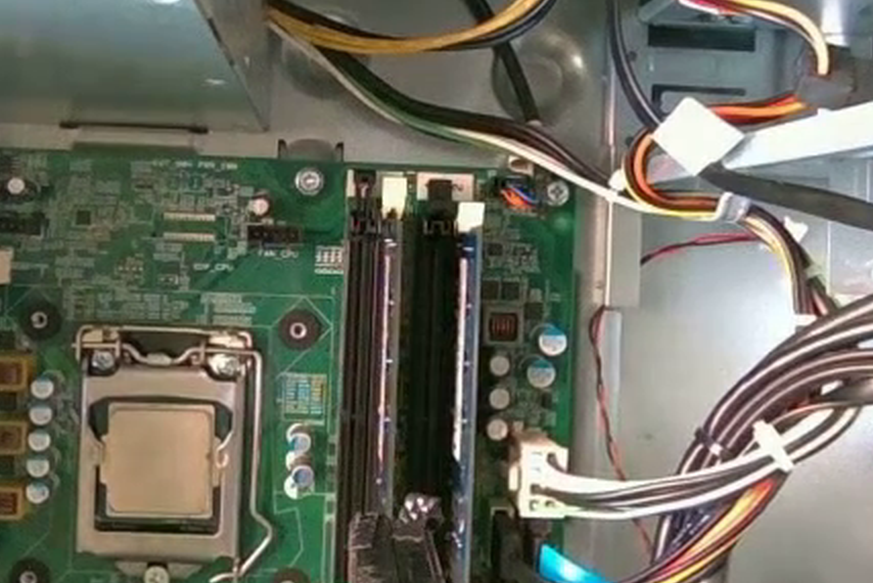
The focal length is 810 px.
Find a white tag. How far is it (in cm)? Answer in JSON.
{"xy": [696, 138], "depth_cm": 17.1}
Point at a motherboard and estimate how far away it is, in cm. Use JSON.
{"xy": [68, 393], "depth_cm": 23.4}
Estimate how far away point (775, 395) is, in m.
0.188
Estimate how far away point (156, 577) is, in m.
0.233
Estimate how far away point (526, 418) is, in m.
0.234
